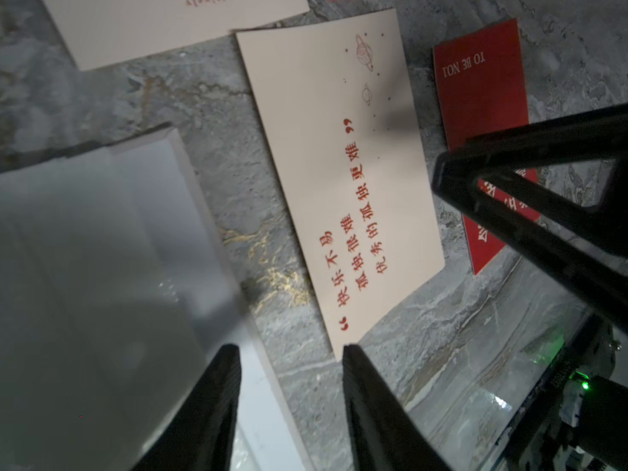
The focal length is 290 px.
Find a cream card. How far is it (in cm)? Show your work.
Position in the image: (327, 72)
Edge pixels: (316, 24), (395, 305)
Apparent size = √((395 − 316)² + (305 − 24)²) = 292 px
Physical size ≈ 14.1 cm
Distance = focal length × physical size / apparent size = 290 × 14.1 / 292 = 14.0 cm
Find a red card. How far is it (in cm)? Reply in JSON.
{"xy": [477, 63], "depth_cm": 18.7}
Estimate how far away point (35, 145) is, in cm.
8.6
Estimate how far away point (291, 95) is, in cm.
12.5
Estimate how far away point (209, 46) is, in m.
0.11
